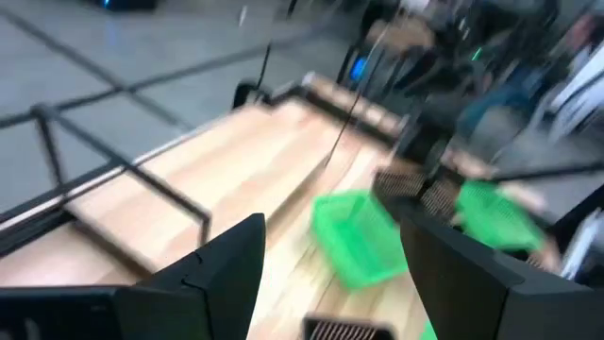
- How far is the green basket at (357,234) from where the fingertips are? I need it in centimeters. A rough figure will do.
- Approx. 44 centimeters
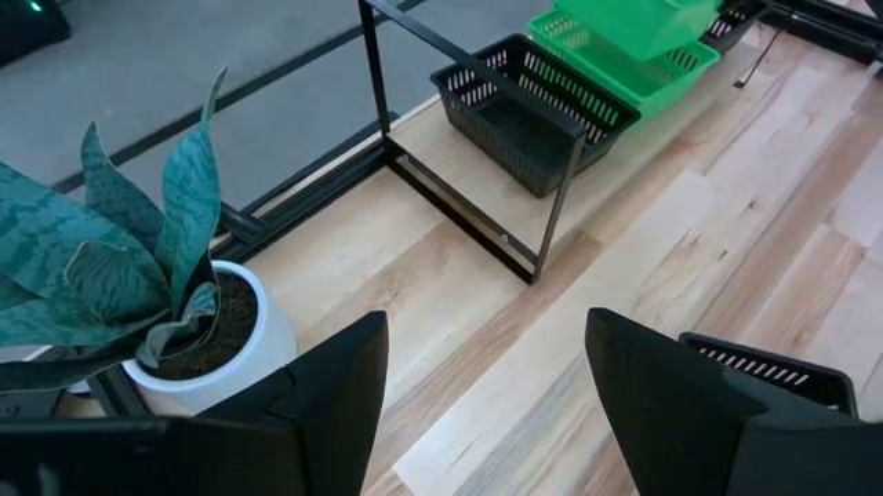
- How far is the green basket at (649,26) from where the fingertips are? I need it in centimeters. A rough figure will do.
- Approx. 36 centimeters
